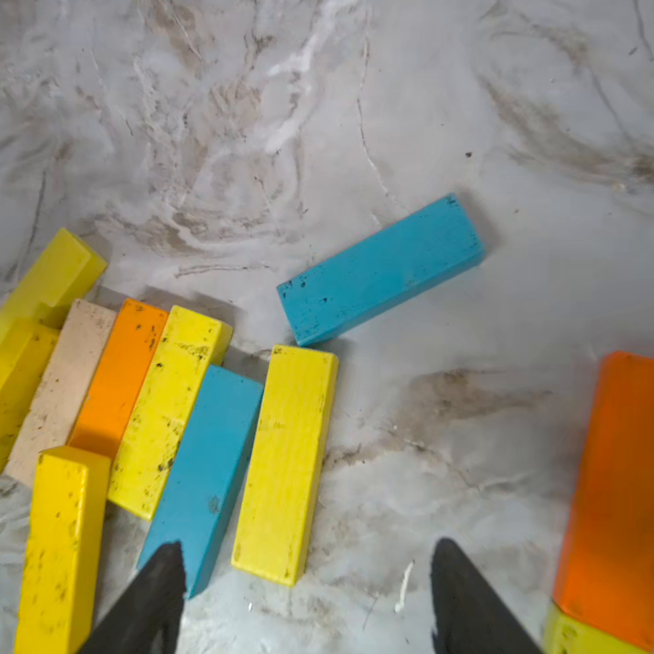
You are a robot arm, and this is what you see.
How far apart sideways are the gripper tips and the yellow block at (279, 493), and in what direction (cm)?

Left: 1.3 cm

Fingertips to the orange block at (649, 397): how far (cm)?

Around 14.2 cm

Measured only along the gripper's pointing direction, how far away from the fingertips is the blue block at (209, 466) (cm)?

Around 8.5 cm

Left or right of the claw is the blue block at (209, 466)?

Left

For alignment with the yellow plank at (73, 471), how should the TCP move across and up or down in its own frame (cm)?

Left: 10.5 cm and down: 5.7 cm

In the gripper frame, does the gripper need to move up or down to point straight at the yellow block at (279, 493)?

Down

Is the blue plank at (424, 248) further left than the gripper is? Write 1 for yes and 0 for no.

0

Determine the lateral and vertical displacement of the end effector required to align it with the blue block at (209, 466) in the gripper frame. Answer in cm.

Left: 4.5 cm and down: 5.6 cm

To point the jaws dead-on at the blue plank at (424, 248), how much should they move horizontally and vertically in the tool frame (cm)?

Right: 4.9 cm and up: 2.5 cm

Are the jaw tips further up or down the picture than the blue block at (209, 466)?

Down

